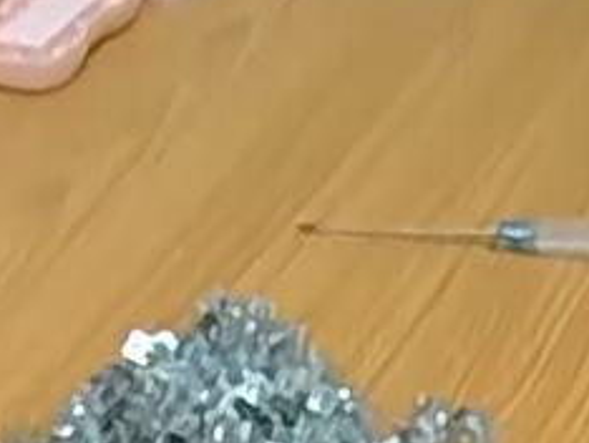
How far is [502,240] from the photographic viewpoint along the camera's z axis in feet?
1.669

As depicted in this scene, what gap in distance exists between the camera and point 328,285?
499 millimetres

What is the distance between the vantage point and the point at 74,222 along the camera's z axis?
21.81 inches

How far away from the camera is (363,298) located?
0.493m

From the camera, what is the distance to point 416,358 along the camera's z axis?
47.0cm

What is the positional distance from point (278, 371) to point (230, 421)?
0.024 metres

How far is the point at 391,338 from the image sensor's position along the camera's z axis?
1.569ft

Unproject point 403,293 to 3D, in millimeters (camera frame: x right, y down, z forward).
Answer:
(37, 24, 495)

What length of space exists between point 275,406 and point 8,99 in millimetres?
255

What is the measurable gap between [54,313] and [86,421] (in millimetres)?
76

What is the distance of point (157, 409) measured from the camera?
0.427 metres

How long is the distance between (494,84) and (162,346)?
1016 millimetres

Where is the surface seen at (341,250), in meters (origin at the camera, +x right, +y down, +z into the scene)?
(0.016, 0.010, 0.513)

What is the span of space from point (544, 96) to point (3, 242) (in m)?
1.018

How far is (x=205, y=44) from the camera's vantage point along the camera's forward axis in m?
0.656

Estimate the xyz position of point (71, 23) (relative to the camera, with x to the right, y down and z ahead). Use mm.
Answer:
(-99, -88, 644)

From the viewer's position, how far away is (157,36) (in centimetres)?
66.2
